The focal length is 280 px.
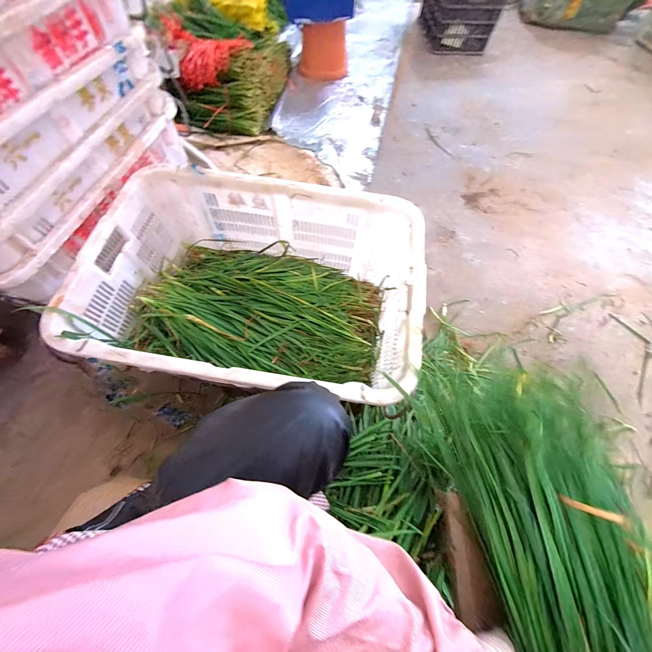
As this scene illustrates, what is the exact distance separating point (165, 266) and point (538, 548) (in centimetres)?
92.4

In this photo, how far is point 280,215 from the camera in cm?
73.9

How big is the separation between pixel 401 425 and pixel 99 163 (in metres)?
0.90

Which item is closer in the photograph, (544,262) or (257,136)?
(544,262)

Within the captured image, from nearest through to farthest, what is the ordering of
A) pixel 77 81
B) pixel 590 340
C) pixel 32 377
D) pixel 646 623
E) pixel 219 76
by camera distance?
pixel 646 623, pixel 77 81, pixel 32 377, pixel 590 340, pixel 219 76

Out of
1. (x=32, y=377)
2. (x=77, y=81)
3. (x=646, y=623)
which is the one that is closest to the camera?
(x=646, y=623)

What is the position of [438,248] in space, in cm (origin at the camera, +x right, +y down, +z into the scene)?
(41.2, -28.3, 102.0)

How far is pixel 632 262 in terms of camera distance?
1.01 metres

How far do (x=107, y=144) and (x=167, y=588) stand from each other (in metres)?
0.89

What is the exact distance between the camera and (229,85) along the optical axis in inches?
46.30

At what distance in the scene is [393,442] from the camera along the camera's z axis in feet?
1.81

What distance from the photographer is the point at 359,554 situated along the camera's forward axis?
26.8cm

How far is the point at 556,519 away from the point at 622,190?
5.038 ft

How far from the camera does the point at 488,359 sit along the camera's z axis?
0.85 m

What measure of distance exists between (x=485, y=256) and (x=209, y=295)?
949 mm

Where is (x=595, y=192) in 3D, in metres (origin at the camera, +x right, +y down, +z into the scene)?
(1.160, -0.573, 1.199)

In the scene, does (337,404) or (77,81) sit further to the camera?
(77,81)

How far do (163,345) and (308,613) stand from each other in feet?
1.98

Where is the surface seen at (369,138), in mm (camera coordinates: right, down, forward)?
(200, -856, 1273)

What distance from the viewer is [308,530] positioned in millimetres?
246

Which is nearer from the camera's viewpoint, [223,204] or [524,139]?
[223,204]

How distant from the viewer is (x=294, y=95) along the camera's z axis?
1.40 m

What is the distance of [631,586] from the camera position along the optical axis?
1.013 feet
